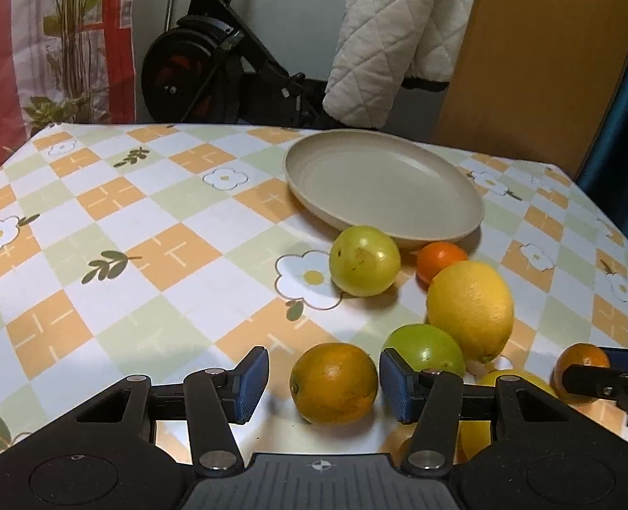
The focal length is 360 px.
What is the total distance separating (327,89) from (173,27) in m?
0.929

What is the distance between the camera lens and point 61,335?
7.14 inches

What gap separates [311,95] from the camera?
38.14 inches

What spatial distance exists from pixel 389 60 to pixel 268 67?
0.314 meters

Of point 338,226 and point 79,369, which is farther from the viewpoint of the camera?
point 338,226

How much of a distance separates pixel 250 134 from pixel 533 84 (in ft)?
1.689

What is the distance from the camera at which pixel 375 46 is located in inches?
26.43

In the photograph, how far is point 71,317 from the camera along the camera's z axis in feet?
0.634

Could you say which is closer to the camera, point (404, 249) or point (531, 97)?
point (404, 249)

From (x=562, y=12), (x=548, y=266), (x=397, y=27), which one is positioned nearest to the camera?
(x=548, y=266)

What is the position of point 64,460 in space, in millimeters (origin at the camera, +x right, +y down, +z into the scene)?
(-50, 40, 48)

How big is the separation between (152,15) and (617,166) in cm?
161.0

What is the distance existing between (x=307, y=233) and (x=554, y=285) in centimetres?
24.0

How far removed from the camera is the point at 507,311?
0.617 feet

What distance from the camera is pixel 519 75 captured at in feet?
1.667

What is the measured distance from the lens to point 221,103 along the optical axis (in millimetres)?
1116

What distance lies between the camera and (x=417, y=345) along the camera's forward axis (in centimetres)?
17.1

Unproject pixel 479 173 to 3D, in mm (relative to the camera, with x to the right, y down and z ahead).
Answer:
(220, -111, 432)

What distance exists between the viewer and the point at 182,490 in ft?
0.159

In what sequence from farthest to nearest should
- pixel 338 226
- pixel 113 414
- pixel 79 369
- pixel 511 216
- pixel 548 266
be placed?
pixel 511 216 > pixel 548 266 > pixel 338 226 > pixel 79 369 > pixel 113 414

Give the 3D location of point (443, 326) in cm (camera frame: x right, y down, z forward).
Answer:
(7.6, 4.2, 19.7)

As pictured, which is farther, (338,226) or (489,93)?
(489,93)

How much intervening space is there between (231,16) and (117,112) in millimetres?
463
